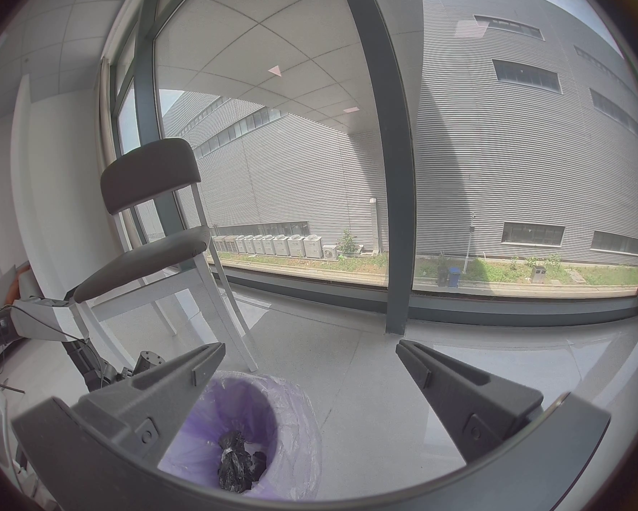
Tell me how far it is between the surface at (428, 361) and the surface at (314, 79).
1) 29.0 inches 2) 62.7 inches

1

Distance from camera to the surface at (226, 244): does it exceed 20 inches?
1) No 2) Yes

2

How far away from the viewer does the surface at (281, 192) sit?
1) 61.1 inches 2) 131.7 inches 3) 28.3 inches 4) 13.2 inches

3

